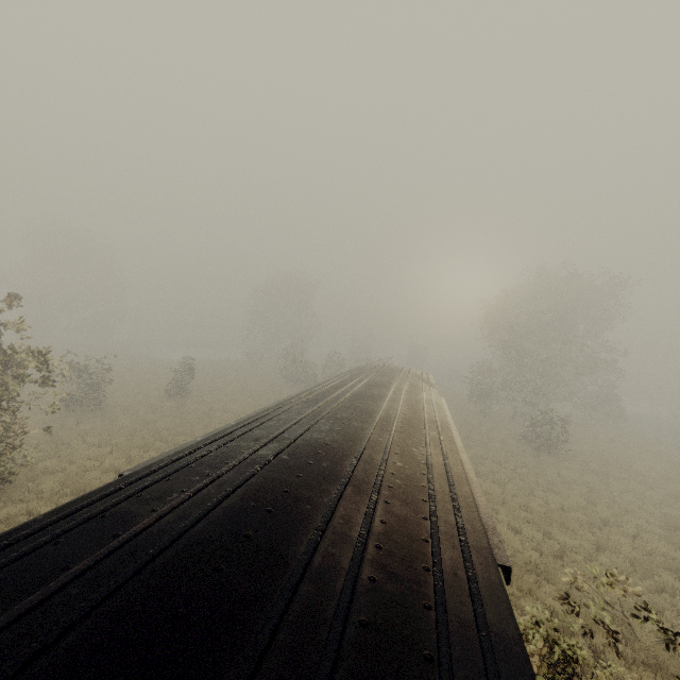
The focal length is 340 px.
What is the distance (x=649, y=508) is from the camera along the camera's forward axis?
15.4 meters

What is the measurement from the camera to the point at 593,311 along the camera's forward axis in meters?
31.8

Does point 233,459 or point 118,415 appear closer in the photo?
point 233,459

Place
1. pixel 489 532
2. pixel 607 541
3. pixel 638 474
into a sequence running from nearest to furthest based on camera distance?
pixel 489 532 → pixel 607 541 → pixel 638 474

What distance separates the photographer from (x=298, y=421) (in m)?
5.20

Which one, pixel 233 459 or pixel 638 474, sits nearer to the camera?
pixel 233 459

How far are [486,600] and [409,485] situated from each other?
1.37m

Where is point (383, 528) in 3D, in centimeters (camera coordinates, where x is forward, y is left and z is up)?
(265, -34, -147)

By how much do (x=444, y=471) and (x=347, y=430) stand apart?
1.38 meters

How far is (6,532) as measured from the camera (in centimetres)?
239

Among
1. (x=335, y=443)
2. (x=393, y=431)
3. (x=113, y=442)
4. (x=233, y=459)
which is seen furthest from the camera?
(x=113, y=442)

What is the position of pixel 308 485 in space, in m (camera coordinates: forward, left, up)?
(3.08, 0.28, -1.31)

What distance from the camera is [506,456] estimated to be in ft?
69.4

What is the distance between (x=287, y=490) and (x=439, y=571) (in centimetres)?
131

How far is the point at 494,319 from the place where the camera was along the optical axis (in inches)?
1187

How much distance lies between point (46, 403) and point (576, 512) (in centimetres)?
3090

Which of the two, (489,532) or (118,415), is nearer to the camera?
(489,532)

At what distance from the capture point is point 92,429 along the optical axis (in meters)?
18.7

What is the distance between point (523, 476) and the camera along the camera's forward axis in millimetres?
17953

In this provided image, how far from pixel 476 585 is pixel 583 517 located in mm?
15958
